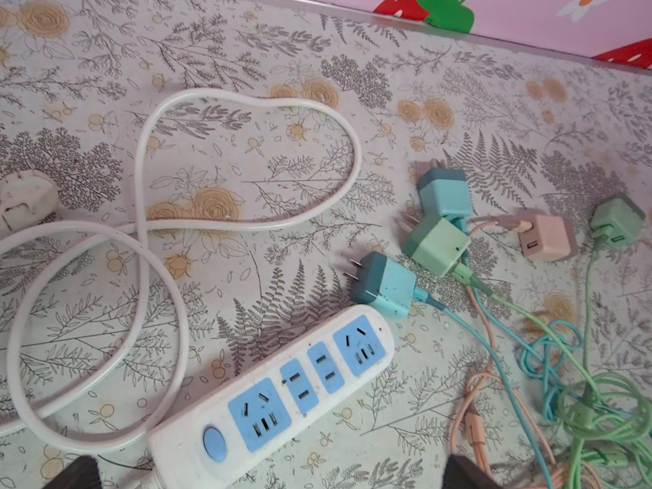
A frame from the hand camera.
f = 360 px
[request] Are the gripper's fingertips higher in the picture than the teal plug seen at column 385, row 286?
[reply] nope
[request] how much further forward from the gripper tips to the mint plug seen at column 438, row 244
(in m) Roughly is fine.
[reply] 0.22 meters
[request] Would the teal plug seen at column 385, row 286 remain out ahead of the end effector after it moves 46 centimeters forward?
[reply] nope
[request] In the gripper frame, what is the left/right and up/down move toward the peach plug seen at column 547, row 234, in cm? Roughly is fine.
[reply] 27 centimeters right, 5 centimeters down
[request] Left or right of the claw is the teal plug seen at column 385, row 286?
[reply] right
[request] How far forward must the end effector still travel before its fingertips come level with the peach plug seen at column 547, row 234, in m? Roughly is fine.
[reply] 0.27 meters
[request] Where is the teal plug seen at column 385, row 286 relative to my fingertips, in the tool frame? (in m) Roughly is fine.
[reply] 0.09 meters right, 0.06 meters down, 0.19 meters forward
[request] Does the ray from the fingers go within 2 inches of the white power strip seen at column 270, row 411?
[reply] nope
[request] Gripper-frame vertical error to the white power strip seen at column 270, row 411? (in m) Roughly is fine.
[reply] 0.10 meters down
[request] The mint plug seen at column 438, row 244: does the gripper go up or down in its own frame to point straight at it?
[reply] down
